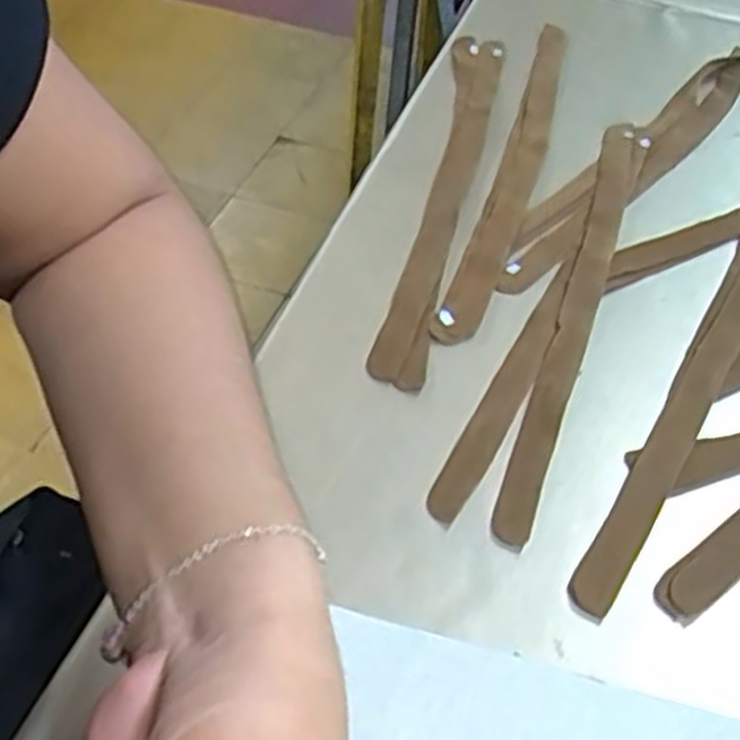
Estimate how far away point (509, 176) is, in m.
0.549
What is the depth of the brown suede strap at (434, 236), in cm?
54.1
